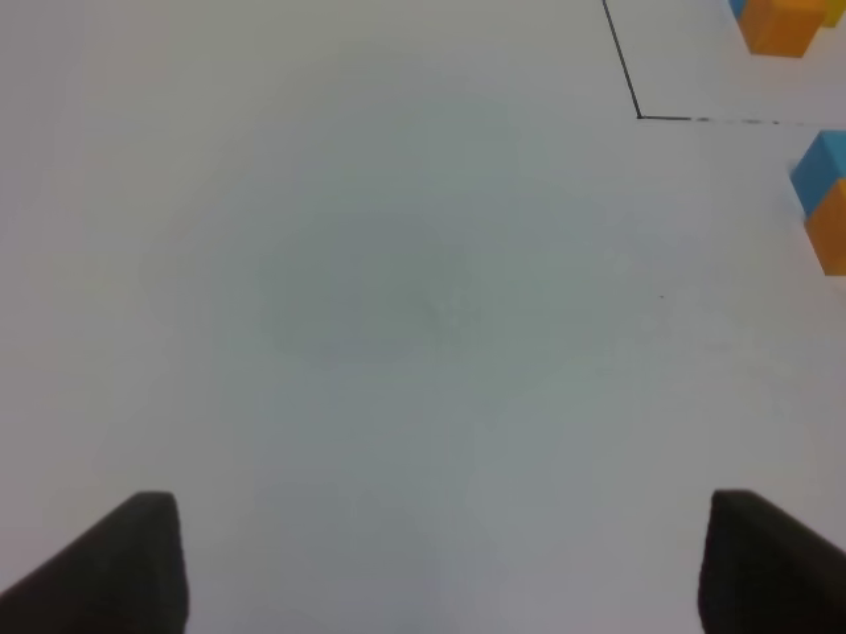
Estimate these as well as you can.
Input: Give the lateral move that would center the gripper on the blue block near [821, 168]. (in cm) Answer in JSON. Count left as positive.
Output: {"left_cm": -22.8}
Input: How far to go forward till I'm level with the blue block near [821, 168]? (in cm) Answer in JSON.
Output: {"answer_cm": 36.8}
